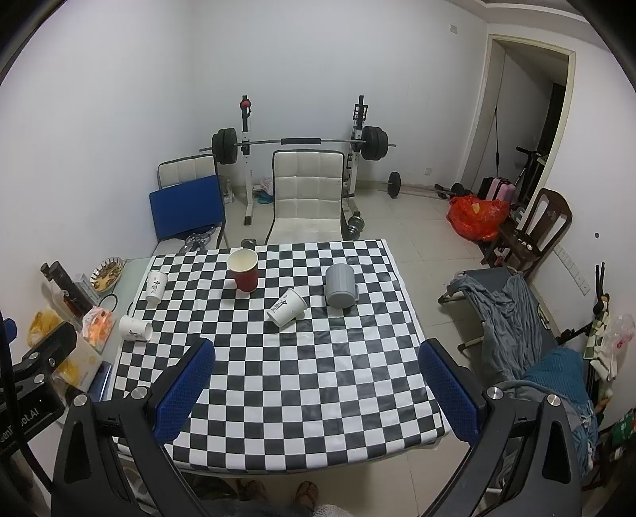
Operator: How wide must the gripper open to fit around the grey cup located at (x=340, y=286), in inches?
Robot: 3.6
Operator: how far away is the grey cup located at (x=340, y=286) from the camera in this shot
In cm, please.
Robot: 66.4
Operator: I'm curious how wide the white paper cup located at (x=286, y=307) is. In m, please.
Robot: 0.066
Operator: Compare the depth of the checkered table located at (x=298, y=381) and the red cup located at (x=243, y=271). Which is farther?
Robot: red cup
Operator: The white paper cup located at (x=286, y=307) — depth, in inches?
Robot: 24.9
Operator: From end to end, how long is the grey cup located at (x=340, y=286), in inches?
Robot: 5.2
